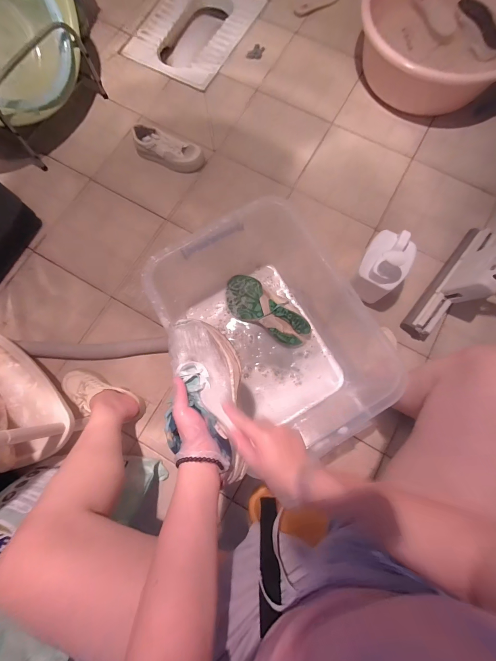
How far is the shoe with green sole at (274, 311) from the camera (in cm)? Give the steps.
Opposite edges: (227, 282), (308, 339)
Physical size across the line of sight ≈ 26.2 cm
Size in pixels = sqrt((308 - 227)^2 + (339 - 282)^2) = 99 px
Focal length ≈ 280 px
Depth = focal length * physical size / size in pixels = 280 * 26.2 / 99 = 74.1 cm
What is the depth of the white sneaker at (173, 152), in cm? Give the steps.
Opposite edges: (133, 135), (204, 164)
Physical size across the line of sight ≈ 25.5 cm
Size in pixels = sqrt((204 - 133)^2 + (164 - 135)^2) = 77 px
Depth = focal length * physical size / size in pixels = 280 * 25.5 / 77 = 92.7 cm
